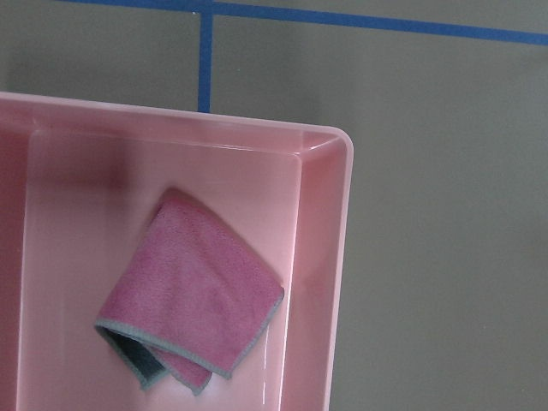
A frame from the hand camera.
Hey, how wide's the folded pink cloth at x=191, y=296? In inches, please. approximately 4.9 inches
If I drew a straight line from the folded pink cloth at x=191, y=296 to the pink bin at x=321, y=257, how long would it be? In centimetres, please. approximately 11.2 centimetres
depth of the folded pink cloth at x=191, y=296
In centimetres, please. approximately 31.7 centimetres
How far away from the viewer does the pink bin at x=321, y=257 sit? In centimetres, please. approximately 28.3 centimetres
